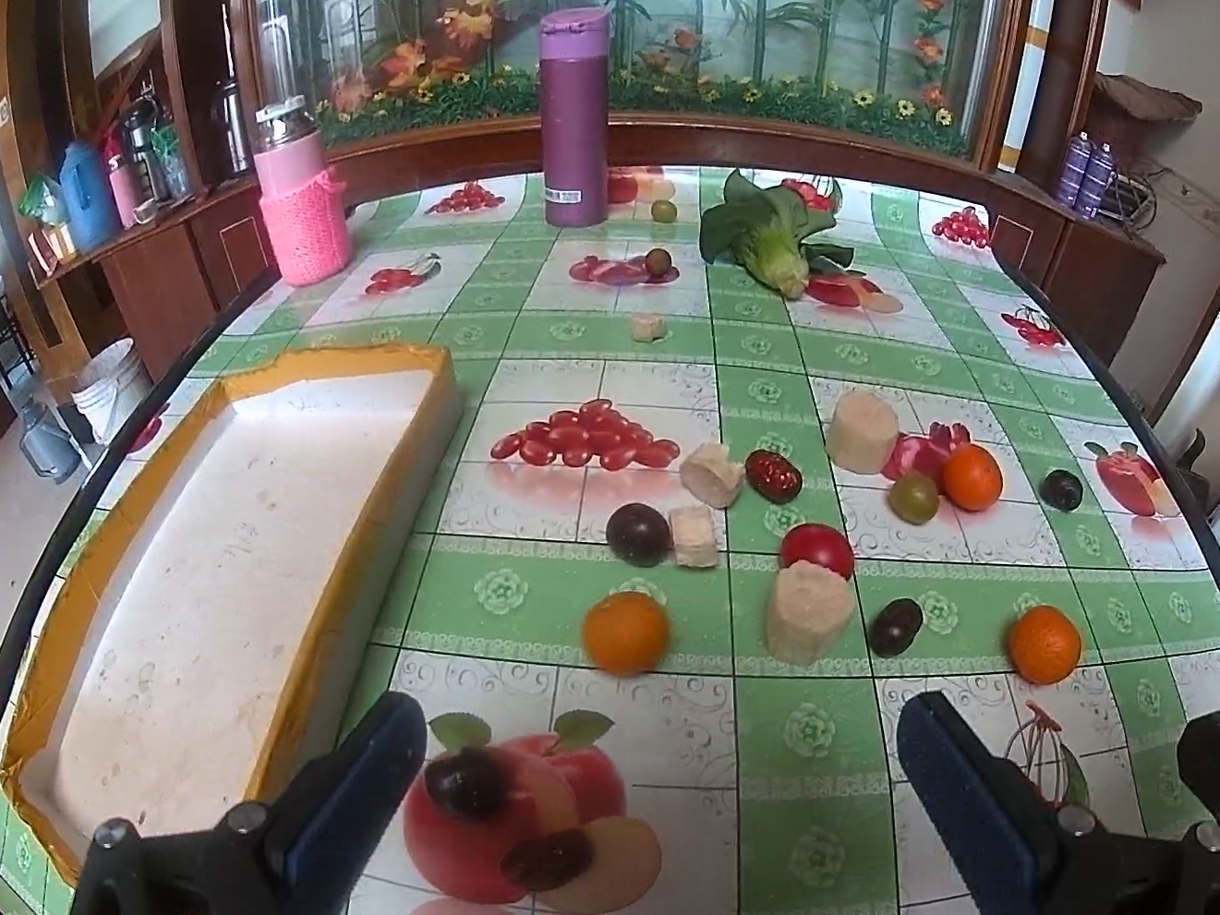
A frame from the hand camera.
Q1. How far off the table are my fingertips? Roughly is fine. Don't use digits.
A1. eight centimetres

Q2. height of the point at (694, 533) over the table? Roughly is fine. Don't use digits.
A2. two centimetres

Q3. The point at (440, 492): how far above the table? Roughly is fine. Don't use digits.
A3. zero centimetres

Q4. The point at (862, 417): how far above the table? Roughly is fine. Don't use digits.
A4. three centimetres

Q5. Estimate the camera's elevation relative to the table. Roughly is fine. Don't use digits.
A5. twenty centimetres

